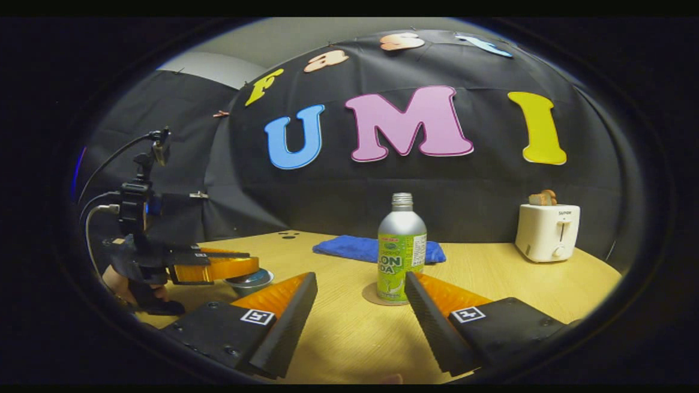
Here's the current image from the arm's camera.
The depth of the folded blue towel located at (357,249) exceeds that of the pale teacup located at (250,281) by 265 mm.
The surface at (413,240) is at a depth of 215 mm.
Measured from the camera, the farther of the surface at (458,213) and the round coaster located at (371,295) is the surface at (458,213).
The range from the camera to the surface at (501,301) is 63 mm.
